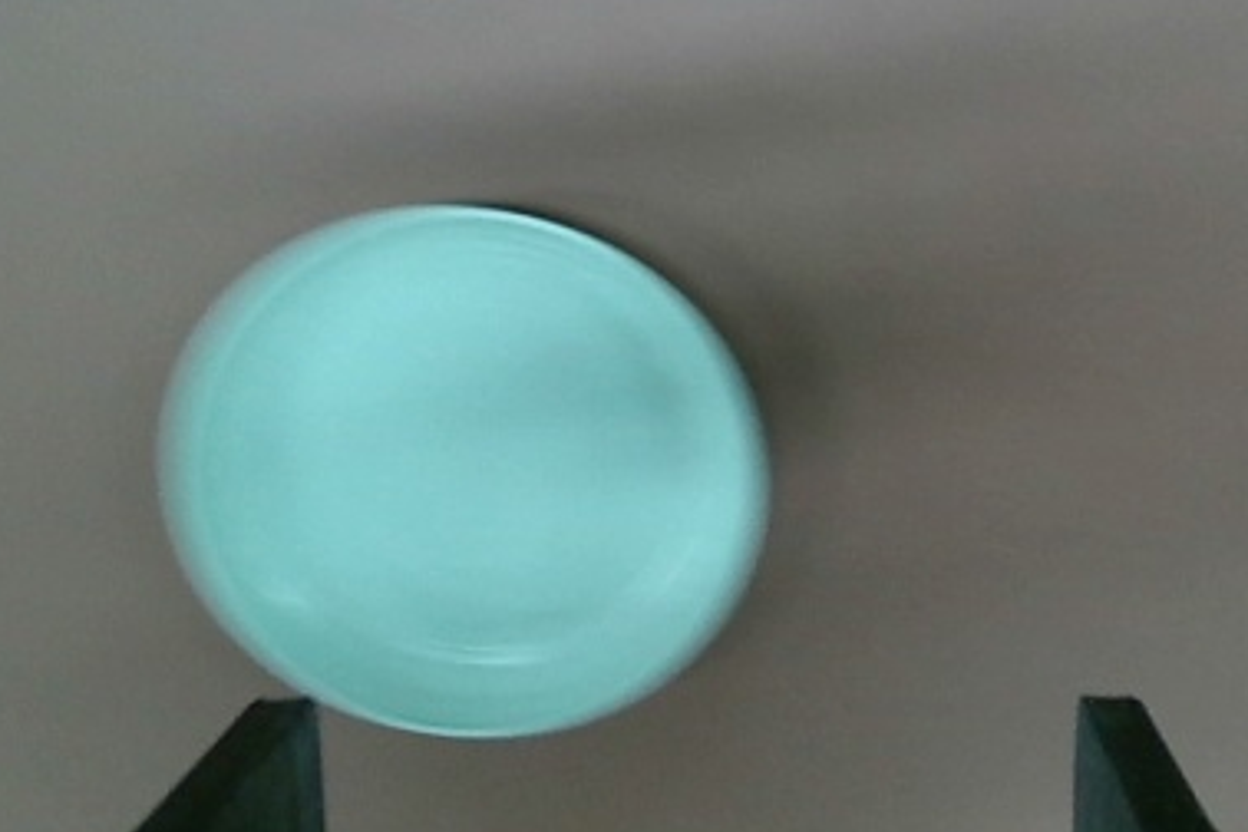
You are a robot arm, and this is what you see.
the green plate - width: 8.1 inches.
